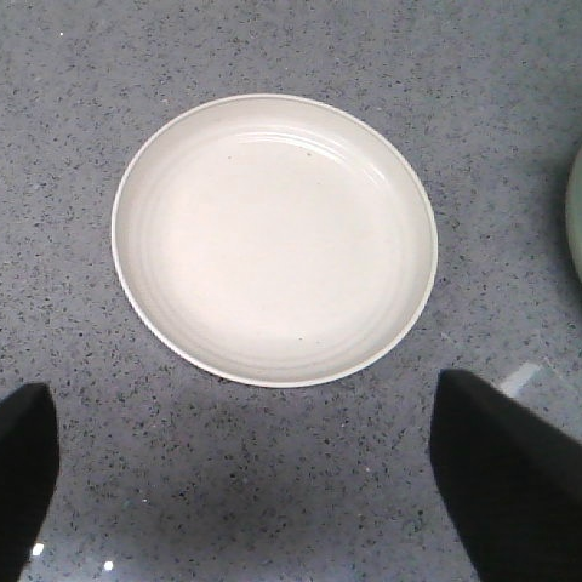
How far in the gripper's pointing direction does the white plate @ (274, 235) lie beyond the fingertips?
10.1 in
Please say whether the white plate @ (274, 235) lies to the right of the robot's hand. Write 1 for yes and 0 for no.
1
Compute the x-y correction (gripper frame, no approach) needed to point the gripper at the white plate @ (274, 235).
right: 0.9 in, then down: 1.9 in
